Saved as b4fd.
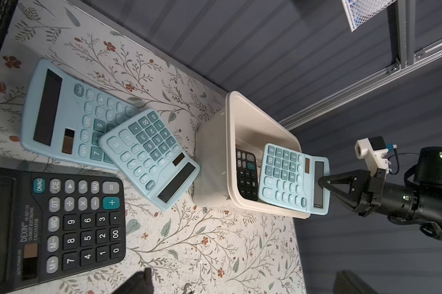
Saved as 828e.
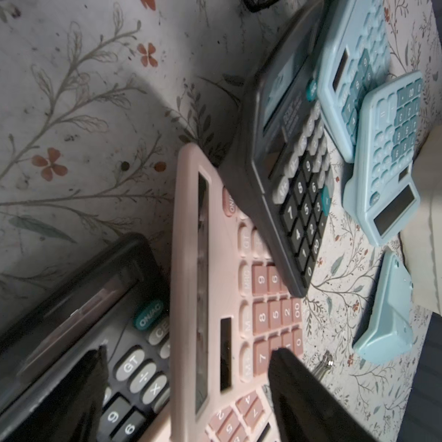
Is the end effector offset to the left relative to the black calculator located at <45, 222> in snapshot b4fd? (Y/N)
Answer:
N.
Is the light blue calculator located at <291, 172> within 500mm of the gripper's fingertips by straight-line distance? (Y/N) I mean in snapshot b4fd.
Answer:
Y.
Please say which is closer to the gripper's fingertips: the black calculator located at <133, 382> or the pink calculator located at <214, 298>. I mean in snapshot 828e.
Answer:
pink calculator
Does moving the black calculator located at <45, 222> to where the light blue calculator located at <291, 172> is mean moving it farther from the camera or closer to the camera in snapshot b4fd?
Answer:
farther
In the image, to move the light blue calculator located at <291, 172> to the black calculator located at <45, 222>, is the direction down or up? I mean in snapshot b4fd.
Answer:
down
